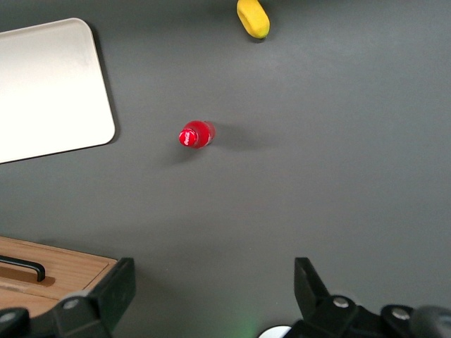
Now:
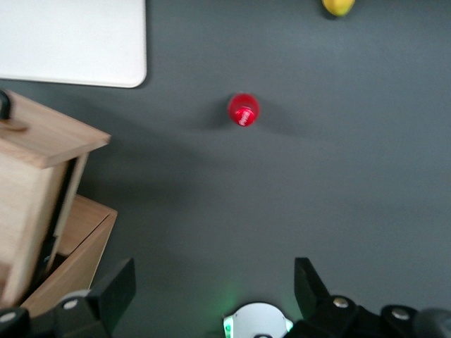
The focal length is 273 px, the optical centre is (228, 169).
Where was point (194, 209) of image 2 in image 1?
[187, 241]
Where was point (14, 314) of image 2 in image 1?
on the gripper
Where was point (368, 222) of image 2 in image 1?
[359, 214]
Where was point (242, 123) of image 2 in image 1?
[188, 144]
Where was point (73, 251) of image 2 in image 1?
hidden
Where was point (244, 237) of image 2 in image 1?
[241, 258]
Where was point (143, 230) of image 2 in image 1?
[144, 273]
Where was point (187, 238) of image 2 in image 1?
[187, 272]
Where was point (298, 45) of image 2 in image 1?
[237, 70]
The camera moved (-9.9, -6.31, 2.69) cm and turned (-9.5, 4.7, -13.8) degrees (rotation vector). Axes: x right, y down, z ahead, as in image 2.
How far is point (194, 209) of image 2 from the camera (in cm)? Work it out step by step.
Same point in image 1: (187, 241)
Lens distortion: small
With the camera's turn undone = (187, 241) rotated by (9.5, -4.7, 13.8) degrees = (155, 181)
Parallax in x = 155 - 194 = -39 px
Pixels from centre = 155 - 228 = -73 px
Depth = (focal length × move right - pixels from centre × move ahead) / parallax = (273 × (-9.9) - (-73) × 2.69) / (-39) = (-2702.7 - (-196.37)) / (-39) = -2506.33 / (-39) = 64.3 cm
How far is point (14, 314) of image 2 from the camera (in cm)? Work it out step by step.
Same point in image 1: it moves with the camera, so can't triangulate
Depth ≈ 9.3 cm
